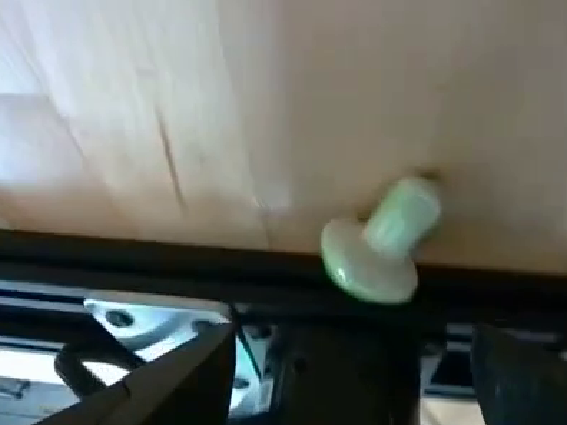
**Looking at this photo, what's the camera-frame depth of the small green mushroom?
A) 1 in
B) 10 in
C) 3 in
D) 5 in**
D)

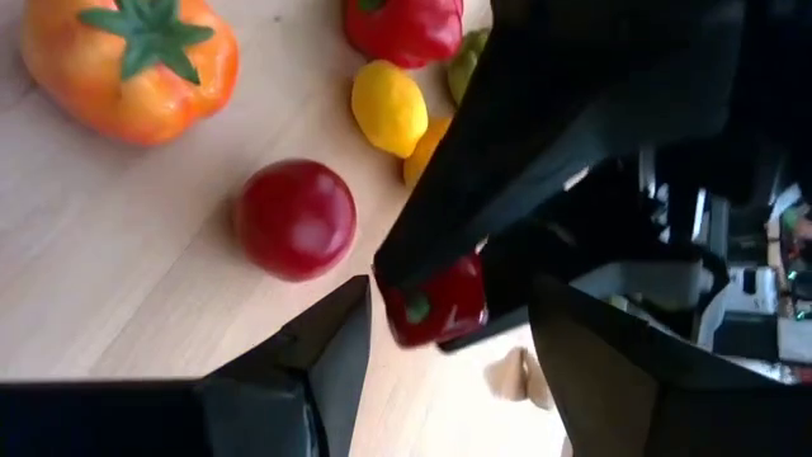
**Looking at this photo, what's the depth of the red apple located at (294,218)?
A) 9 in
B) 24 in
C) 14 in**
A)

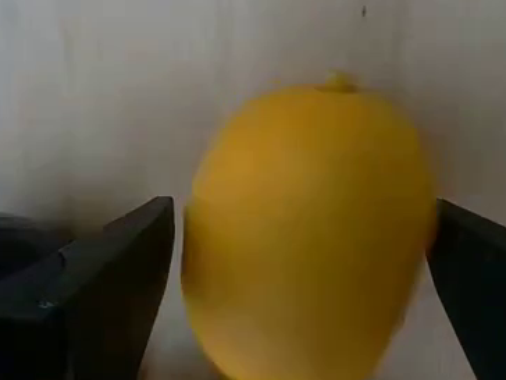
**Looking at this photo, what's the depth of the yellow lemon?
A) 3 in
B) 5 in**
A)

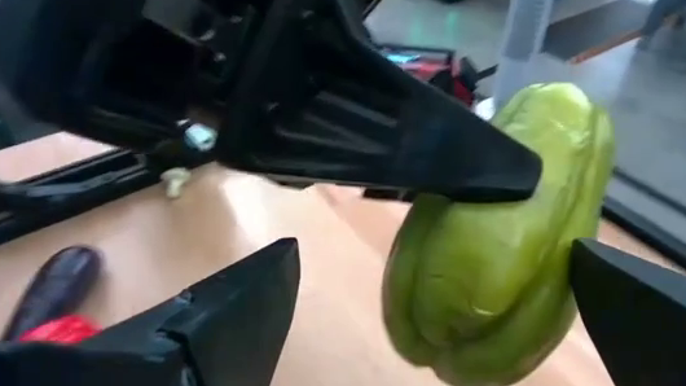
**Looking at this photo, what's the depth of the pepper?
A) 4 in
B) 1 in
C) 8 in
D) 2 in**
A)

